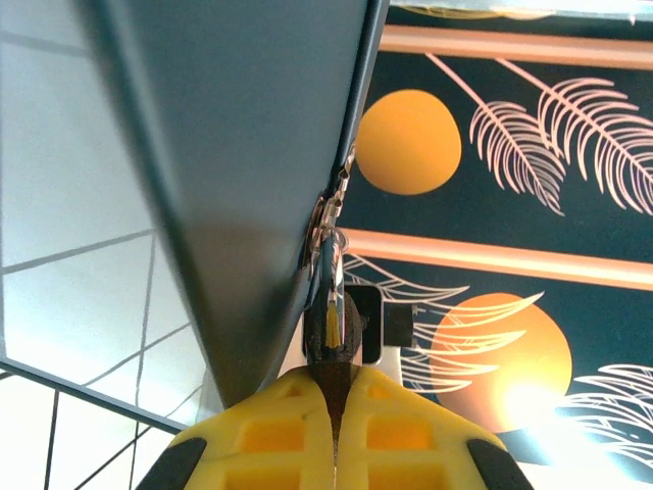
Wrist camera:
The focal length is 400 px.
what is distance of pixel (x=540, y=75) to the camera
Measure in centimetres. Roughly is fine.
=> 65 cm
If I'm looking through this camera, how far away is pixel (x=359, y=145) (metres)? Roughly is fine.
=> 0.68 m
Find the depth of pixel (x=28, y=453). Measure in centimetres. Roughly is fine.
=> 23 cm
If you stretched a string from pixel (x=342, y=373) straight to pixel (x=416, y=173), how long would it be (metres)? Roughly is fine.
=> 0.62 m
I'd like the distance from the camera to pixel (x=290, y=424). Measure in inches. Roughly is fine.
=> 3 in
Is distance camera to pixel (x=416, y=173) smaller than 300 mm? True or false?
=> false
